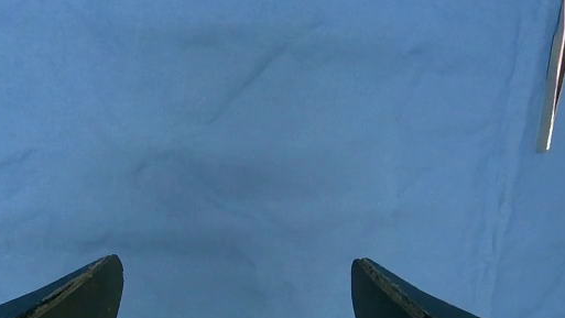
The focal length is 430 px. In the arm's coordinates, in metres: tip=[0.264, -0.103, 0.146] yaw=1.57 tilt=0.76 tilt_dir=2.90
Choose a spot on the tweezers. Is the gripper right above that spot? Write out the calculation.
Tweezers: at (564, 37)
Going straight down, the gripper lands at: (201, 213)
Error right in the image ~ 0.255 m
Error up in the image ~ 0.120 m
Image right, in the arm's axes = (cos(yaw), sin(yaw)) = (cos(1.57), sin(1.57)) = (0.001, 1.000)
Image up, in the arm's axes = (-sin(yaw), cos(yaw)) = (-1.000, 0.001)
Move = error right * image right + error up * image up = 0.255 * (0.001, 1.000) + 0.120 * (-1.000, 0.001) = (-0.120, 0.255) m
Target = tip + move = (0.264, -0.103) + (-0.120, 0.255) = (0.144, 0.152) m
Distance to move = sqrt((-0.120)**2 + 0.255**2) = 0.282 m
Lined up (within 0.02 m)? 0.282 >= 0.02, so no
